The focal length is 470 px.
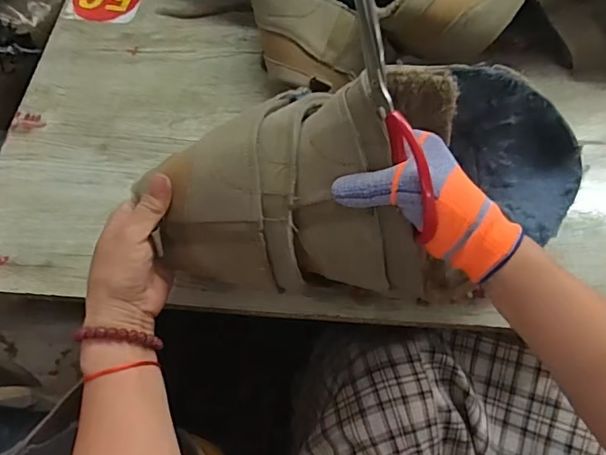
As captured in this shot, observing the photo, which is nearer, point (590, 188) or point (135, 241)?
point (135, 241)

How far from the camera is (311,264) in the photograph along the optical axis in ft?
1.246

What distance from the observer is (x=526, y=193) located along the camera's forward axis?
41.6 cm

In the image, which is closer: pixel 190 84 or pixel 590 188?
pixel 590 188

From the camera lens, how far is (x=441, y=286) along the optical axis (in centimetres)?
39.3

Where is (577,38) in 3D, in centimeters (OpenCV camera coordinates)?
(32.3, -22.2, 55.8)

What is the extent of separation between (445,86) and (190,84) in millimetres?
343

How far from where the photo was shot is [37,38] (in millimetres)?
676

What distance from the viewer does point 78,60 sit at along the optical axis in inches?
24.10

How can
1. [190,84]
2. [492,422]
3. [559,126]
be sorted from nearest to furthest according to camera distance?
[559,126] → [492,422] → [190,84]

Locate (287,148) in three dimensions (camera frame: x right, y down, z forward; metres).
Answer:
(-0.012, -0.060, 0.359)

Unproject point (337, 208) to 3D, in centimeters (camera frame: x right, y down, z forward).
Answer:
(2.6, -1.4, 35.5)

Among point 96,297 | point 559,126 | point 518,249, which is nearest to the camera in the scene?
point 518,249

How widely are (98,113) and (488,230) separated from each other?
1.543ft

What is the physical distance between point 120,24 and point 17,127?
201 millimetres

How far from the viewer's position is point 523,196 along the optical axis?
414 mm

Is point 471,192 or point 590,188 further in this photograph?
point 590,188

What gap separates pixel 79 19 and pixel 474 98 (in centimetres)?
55.4

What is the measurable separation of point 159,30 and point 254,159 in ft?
1.281

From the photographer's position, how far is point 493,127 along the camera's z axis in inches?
15.70

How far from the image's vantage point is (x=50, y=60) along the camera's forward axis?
0.616 m

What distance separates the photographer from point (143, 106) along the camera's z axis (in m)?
0.576

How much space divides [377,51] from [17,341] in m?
1.024
